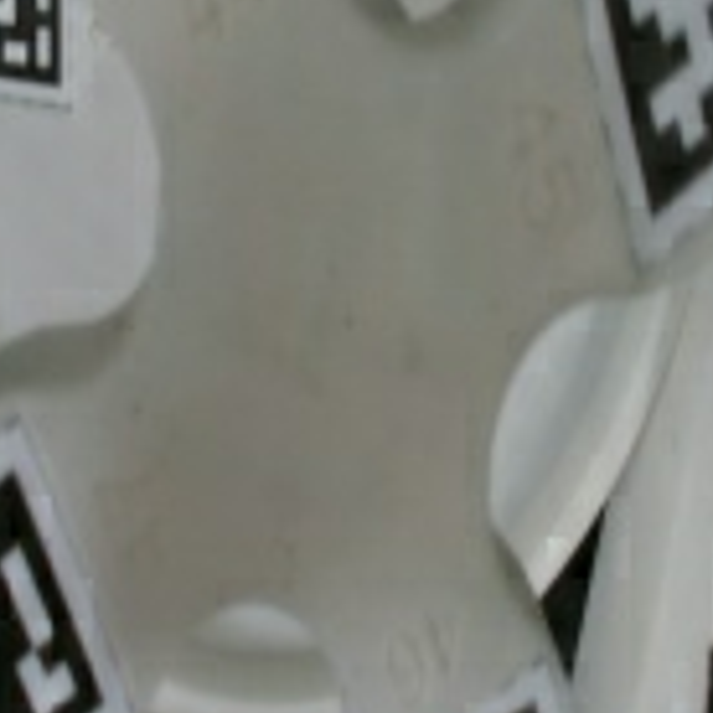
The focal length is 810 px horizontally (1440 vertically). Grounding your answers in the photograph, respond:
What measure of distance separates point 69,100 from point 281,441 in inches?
4.69

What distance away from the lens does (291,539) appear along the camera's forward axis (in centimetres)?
9.3

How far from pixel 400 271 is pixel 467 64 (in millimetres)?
14

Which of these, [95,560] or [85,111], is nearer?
[95,560]

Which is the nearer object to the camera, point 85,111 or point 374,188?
point 374,188

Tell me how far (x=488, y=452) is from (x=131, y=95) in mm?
123

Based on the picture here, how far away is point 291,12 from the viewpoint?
8.1cm

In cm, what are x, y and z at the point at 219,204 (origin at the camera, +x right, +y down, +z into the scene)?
(-1.4, -0.9, 8.4)

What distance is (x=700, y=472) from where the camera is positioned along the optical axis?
19.9 cm

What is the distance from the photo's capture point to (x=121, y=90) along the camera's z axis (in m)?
0.187

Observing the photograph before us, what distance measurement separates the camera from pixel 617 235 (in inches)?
3.63

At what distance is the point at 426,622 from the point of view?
0.320 ft

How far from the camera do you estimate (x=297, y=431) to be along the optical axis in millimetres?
90

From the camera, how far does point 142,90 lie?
0.080 m

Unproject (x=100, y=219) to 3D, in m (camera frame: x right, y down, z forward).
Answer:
(-0.062, -0.019, 0.193)

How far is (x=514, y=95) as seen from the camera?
87mm

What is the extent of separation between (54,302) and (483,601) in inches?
5.28

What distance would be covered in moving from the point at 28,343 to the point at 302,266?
31 mm

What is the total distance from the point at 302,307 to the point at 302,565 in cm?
1.8

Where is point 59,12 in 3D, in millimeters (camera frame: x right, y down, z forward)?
(-68, -44, 182)
